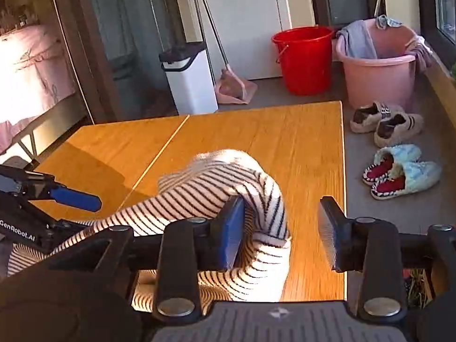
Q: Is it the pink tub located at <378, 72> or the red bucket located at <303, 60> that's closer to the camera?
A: The nearer to the camera, of the pink tub located at <378, 72> and the red bucket located at <303, 60>, is the pink tub.
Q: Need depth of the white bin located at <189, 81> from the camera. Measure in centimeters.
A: From the look of it, the white bin located at <189, 81> is 169 cm from the camera.
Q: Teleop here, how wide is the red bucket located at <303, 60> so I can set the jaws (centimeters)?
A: The physical width of the red bucket located at <303, 60> comes out to 29 cm.
